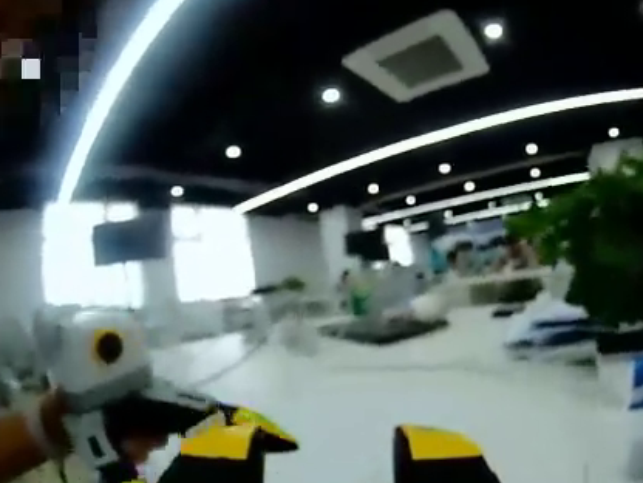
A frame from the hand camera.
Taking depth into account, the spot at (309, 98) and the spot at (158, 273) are 122.8 in apart.
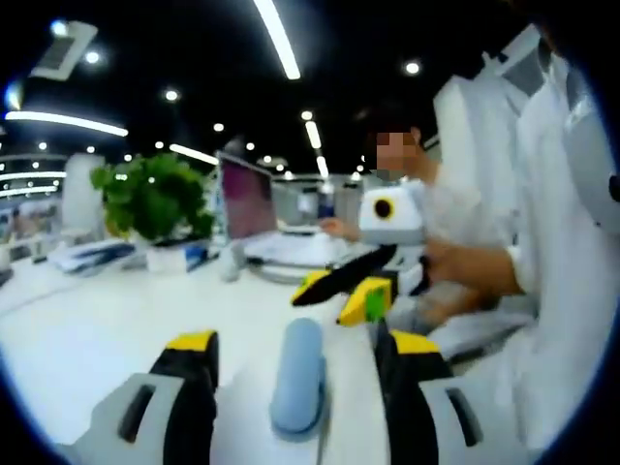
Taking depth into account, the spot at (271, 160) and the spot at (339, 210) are 91.9 in apart.
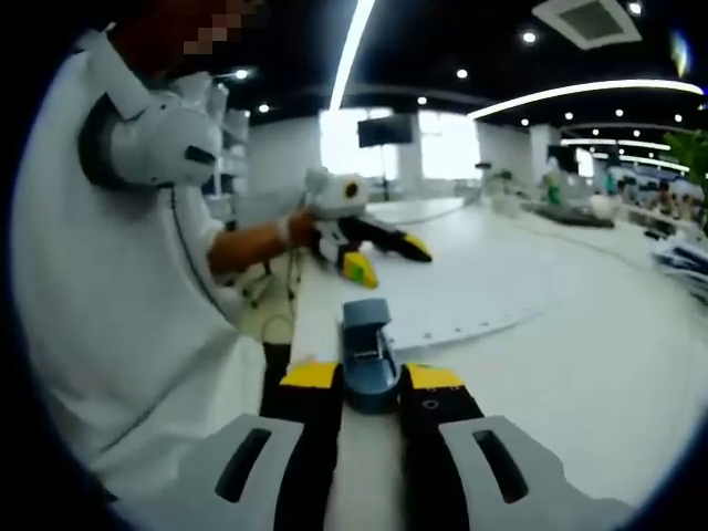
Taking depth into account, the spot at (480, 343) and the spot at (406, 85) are 181.5 in apart.
